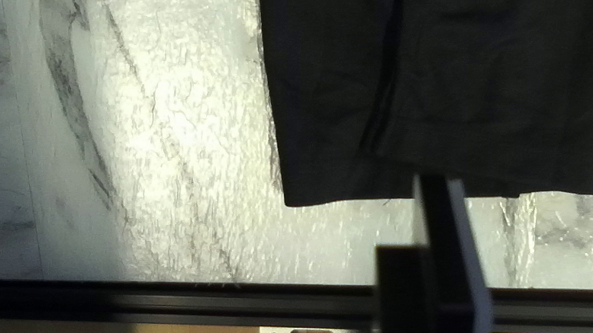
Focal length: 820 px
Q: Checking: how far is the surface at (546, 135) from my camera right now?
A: The surface at (546, 135) lies at roughly 18 in from the camera.
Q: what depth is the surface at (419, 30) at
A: Seen from the camera, the surface at (419, 30) lies at a depth of 18 in.
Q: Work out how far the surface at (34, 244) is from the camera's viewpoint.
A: The surface at (34, 244) has a depth from the camera of 21 in.
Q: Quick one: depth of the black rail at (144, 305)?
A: In camera coordinates, the black rail at (144, 305) has a depth of 21 in.
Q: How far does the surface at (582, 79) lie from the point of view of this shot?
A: The surface at (582, 79) sits 18 in from the camera.
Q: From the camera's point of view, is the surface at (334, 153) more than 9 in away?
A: yep
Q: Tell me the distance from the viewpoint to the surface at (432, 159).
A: The range from the camera to the surface at (432, 159) is 19 in.
